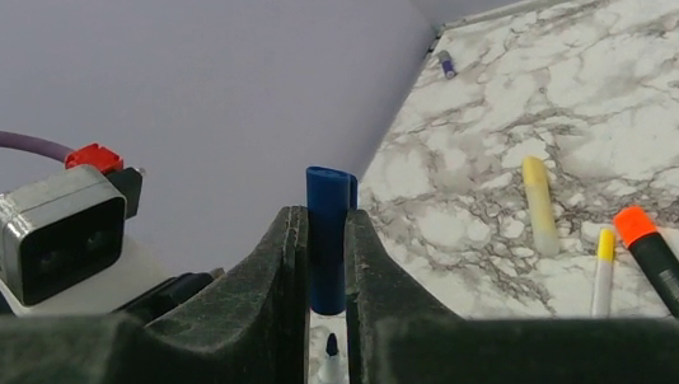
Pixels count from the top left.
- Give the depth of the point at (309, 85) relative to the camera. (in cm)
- 82.7 cm
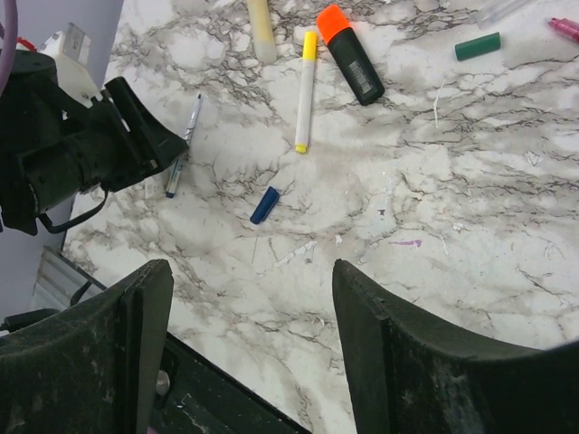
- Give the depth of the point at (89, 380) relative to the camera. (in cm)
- 7.8 cm
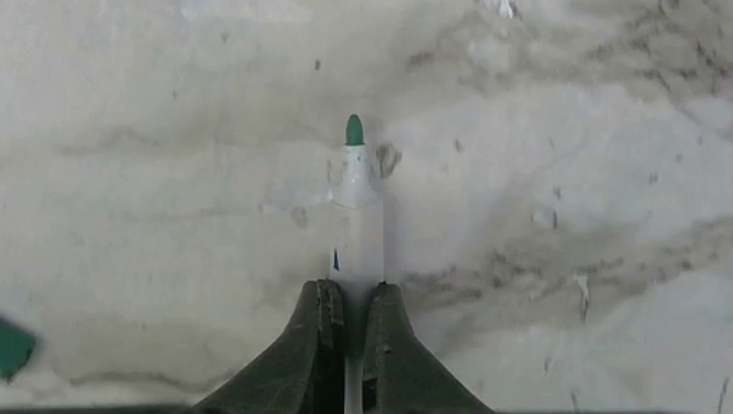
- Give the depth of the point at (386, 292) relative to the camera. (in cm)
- 13.2 cm
